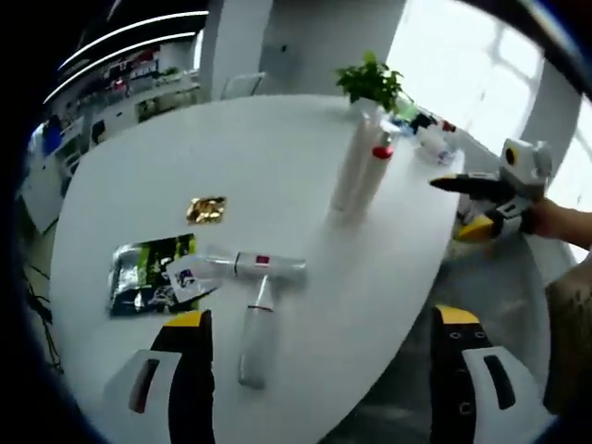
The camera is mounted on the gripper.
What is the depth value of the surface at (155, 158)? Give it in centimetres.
Somewhere near 36.1 cm.
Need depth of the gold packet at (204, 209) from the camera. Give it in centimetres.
28.5 cm.
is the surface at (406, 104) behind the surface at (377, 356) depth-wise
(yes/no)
yes
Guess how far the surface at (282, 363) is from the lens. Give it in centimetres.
The camera is 16.7 cm from the surface at (282, 363).
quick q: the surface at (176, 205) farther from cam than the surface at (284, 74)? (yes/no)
no
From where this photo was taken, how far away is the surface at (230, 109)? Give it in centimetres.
It's about 69.5 cm away.
